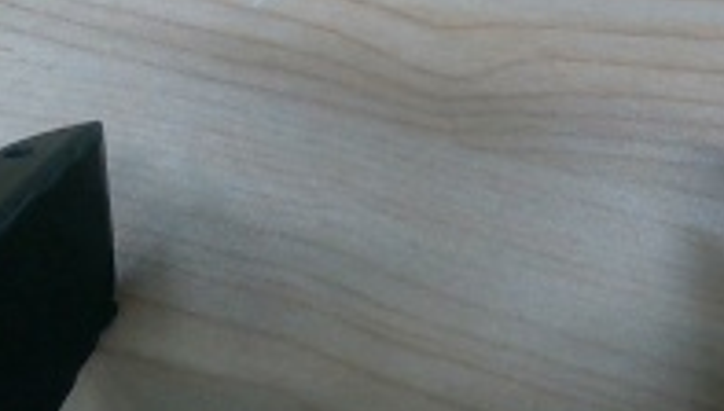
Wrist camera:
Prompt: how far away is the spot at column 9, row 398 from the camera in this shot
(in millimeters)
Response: 70 mm

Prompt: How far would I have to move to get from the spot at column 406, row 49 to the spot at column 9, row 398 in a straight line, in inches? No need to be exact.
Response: 3 in

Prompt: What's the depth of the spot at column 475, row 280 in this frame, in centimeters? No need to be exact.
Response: 10 cm

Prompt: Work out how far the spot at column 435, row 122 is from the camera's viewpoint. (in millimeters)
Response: 112 mm

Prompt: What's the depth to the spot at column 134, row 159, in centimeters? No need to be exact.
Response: 11 cm

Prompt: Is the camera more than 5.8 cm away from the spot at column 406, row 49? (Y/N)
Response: Y

